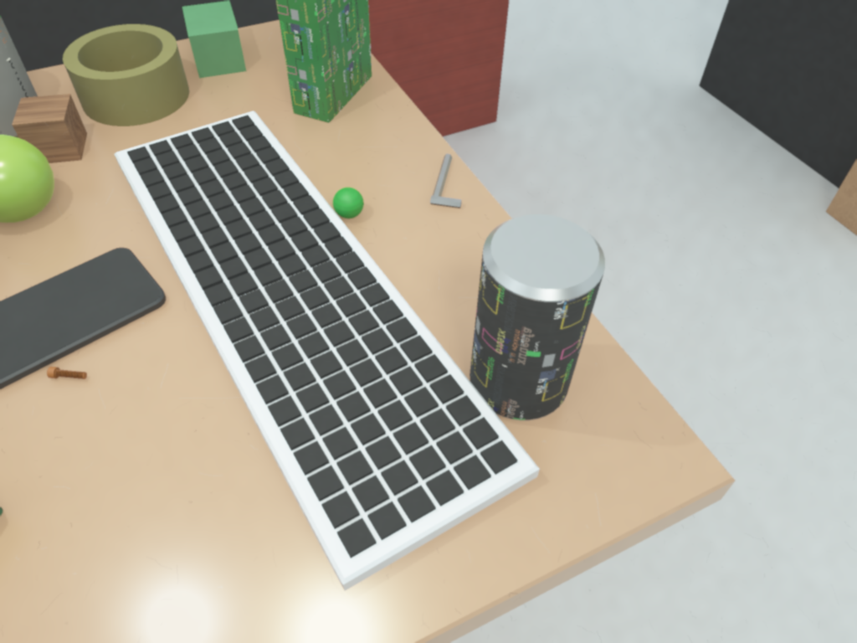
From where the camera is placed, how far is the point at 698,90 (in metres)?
2.21

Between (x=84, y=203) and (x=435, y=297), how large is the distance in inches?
12.14

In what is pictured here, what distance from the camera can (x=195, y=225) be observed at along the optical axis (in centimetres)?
53.5

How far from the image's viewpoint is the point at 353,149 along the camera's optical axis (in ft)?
2.05

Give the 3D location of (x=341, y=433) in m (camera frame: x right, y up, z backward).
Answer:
(-0.052, -0.067, -0.413)

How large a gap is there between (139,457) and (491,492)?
0.21 metres

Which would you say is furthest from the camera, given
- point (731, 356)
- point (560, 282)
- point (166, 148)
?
point (731, 356)

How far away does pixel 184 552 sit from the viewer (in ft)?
1.25

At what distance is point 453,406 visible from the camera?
1.401 feet

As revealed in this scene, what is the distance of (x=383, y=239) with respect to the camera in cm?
54.9

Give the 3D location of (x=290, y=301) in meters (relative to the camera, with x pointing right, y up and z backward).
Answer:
(-0.097, 0.014, -0.481)

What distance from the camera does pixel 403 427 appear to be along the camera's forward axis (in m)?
0.42

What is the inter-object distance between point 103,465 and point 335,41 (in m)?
0.41

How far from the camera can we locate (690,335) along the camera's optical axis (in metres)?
1.55

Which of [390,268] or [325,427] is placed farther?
[390,268]

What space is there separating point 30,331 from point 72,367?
42 mm

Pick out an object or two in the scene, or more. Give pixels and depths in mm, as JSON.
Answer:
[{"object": "bolt", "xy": [64, 373], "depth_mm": 452}, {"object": "cube", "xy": [51, 126], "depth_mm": 580}]

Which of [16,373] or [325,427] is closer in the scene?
[325,427]
